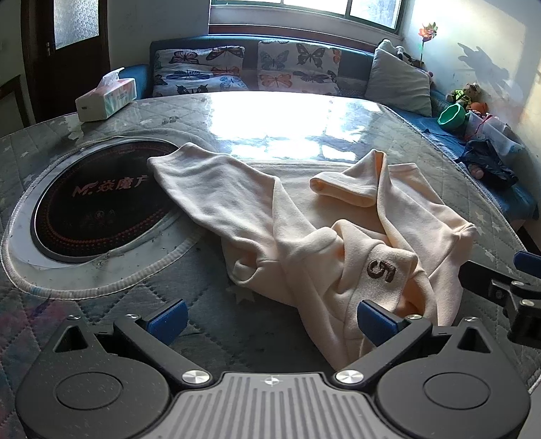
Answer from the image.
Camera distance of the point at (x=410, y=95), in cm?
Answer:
176.1 centimeters
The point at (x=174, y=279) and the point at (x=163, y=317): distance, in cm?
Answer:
9.6 centimeters
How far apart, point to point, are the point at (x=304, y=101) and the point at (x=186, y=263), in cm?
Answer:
47.1 centimeters
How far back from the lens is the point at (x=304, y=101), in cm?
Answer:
54.4 centimeters
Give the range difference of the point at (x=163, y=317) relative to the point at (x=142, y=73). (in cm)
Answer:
-121.6 centimeters
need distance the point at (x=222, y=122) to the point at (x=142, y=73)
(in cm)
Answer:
137.8 centimeters
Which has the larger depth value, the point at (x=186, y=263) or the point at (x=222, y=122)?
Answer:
the point at (x=222, y=122)
